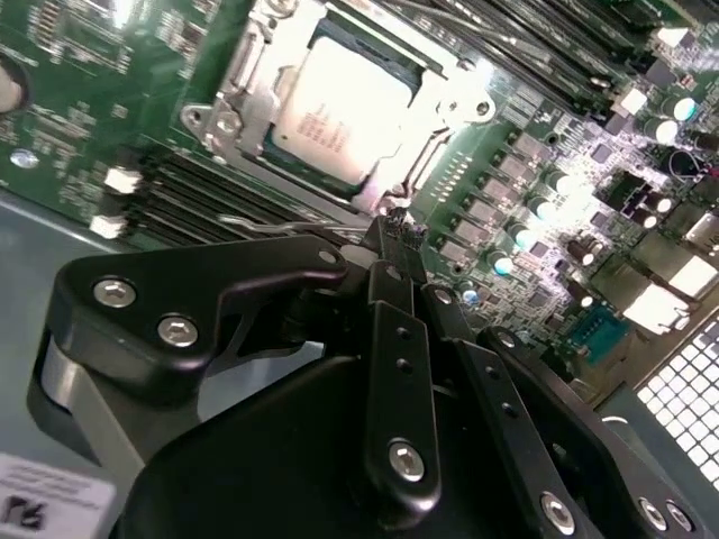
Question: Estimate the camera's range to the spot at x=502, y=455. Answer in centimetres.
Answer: about 7.3 centimetres

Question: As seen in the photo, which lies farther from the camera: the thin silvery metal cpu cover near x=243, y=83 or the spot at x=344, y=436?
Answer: the thin silvery metal cpu cover near x=243, y=83

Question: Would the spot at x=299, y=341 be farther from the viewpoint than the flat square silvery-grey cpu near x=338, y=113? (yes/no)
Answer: no

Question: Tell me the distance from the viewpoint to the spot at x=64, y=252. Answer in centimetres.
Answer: about 18.2 centimetres

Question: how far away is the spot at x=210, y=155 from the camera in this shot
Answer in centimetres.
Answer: about 17.4 centimetres

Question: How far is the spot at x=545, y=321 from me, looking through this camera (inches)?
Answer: about 8.5 inches

